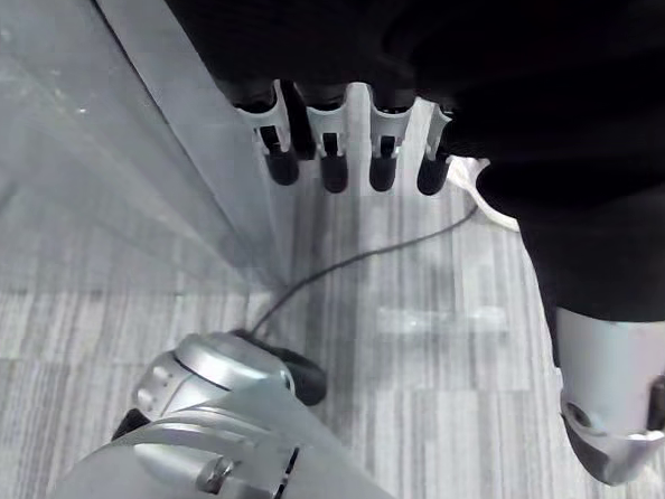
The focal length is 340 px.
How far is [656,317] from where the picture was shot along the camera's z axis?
0.073 m

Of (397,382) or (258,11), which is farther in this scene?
(397,382)

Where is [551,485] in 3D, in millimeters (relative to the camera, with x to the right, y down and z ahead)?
(400, 431, 587)

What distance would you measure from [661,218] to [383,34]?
0.197 ft

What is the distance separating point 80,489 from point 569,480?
76.6 centimetres

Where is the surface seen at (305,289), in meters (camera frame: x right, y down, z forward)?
(-0.051, 0.076, 0.643)

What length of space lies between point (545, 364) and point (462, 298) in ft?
0.659

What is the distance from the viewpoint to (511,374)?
24.57 inches

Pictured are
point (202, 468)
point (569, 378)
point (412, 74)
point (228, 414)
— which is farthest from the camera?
point (228, 414)

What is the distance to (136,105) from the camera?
0.652 ft

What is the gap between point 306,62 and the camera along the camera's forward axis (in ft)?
0.254

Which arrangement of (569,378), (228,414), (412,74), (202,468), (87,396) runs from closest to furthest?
1. (412,74)
2. (569,378)
3. (202,468)
4. (228,414)
5. (87,396)

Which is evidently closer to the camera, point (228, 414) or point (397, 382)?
point (228, 414)

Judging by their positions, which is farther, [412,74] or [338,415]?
[338,415]

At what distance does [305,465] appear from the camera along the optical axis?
197 millimetres

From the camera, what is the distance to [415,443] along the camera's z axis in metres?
0.590

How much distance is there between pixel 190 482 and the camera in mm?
165

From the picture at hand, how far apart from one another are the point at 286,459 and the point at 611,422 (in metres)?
0.165

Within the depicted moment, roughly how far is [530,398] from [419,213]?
1.359 ft

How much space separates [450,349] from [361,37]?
0.642 meters

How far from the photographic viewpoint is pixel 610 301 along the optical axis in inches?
2.95

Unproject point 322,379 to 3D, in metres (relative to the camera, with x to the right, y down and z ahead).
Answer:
(-0.016, 0.229, 0.589)

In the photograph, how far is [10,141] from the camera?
21.5 cm
